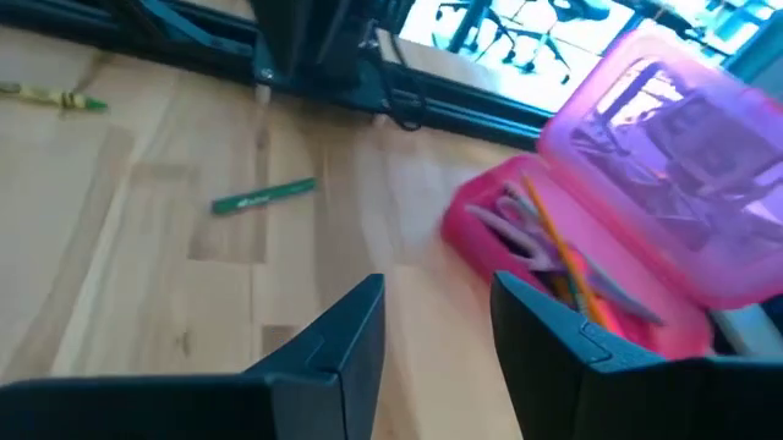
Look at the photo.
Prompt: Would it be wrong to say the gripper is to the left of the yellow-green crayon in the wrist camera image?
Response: Yes.

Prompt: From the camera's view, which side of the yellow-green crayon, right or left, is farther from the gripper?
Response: Left.

